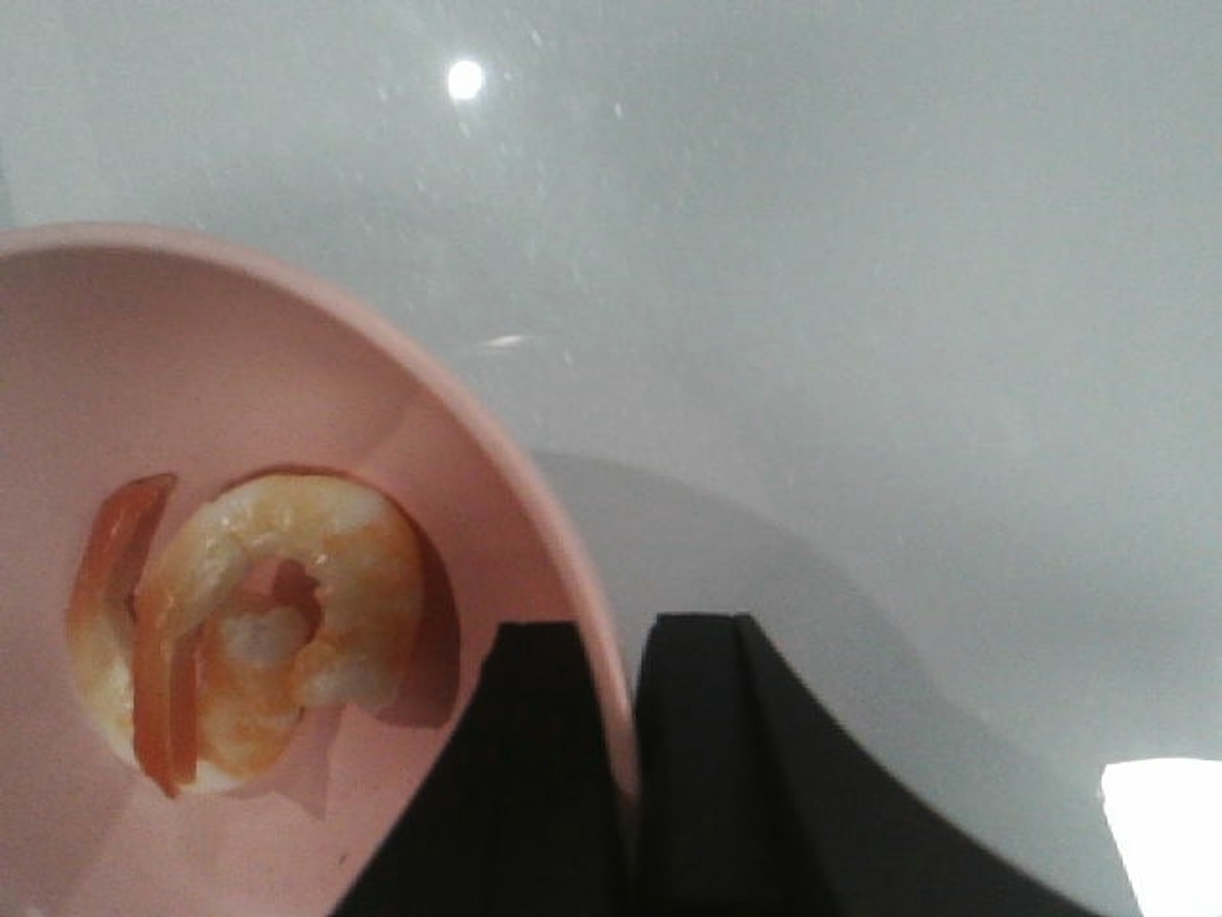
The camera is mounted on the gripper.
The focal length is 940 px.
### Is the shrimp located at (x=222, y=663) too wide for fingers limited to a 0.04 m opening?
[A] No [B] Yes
[B]

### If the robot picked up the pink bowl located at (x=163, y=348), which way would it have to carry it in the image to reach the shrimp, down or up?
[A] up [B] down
[B]

